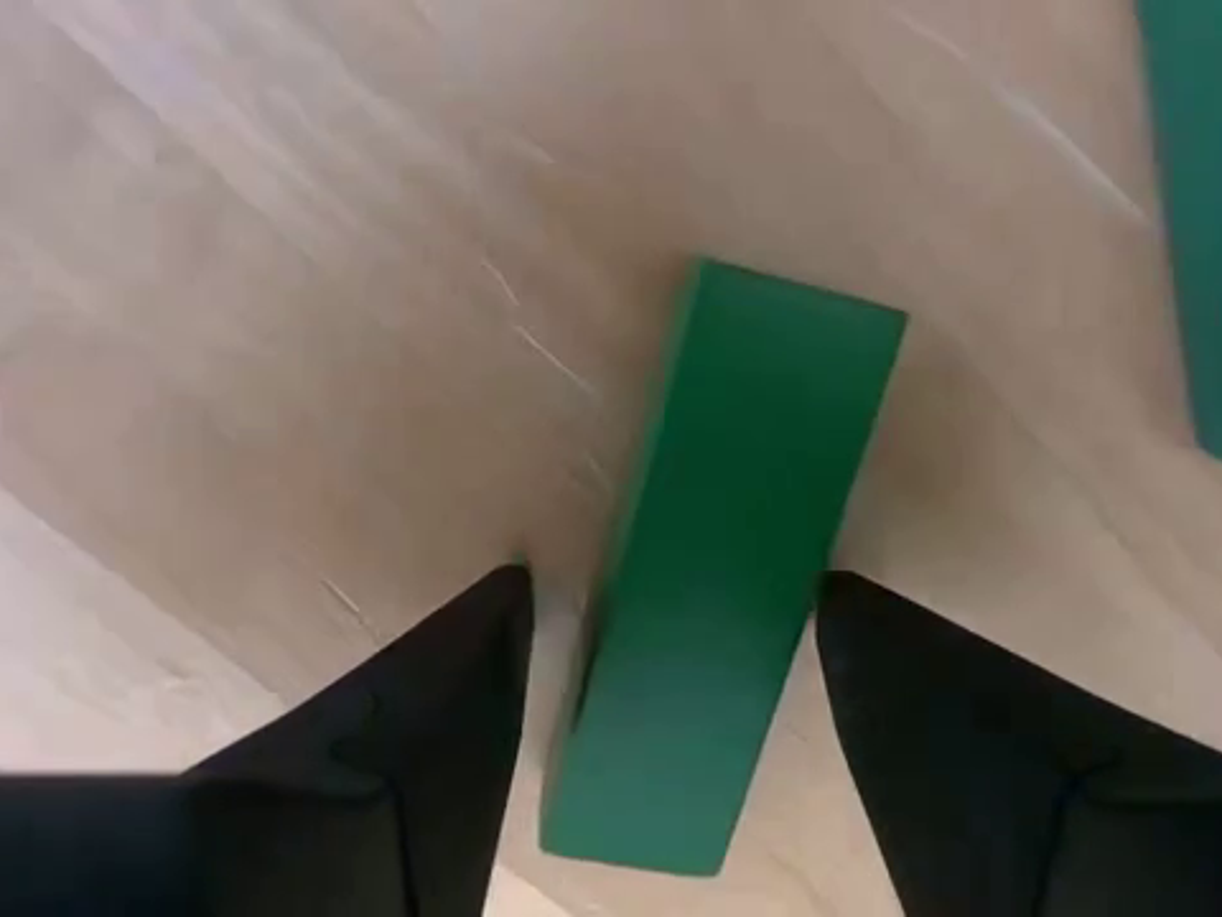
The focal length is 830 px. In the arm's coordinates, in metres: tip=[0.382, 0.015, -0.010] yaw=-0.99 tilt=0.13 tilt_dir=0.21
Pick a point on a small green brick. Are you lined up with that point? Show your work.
Small green brick: pixel (739, 551)
Spot straight below the gripper: (686, 610)
Gap right in the image ≈ 0.005 m
Gap up in the image ≈ 0.013 m
Image right, in the arm's axes = (cos(yaw), sin(yaw)) = (cos(-0.99), sin(-0.99)) = (0.549, -0.836)
Image up, in the arm's axes = (-sin(yaw), cos(yaw)) = (0.836, 0.549)
Move = gap right · image right + gap up · image up = 0.005 · (0.549, -0.836) + 0.013 · (0.836, 0.549) = (0.014, 0.003) m
Goal = tip + move = (0.382, 0.015) + (0.014, 0.003) = (0.396, 0.018) m
Distance to move = √(0.014² + 0.003²) = 0.014 m
Lined up (within 0.02 m)? 0.014 < 0.02, so yes
